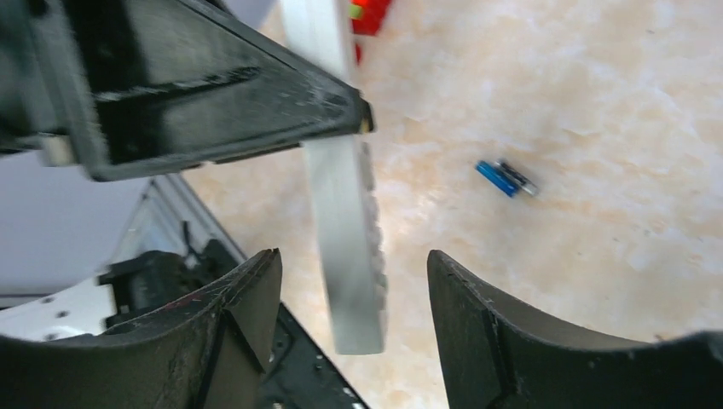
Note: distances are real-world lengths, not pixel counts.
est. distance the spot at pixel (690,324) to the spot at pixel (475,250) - 15 centimetres
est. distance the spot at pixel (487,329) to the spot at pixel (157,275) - 35 centimetres
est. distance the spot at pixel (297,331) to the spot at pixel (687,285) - 34 centimetres
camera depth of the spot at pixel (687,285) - 24 centimetres
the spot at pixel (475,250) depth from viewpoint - 32 centimetres
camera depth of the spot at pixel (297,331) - 41 centimetres
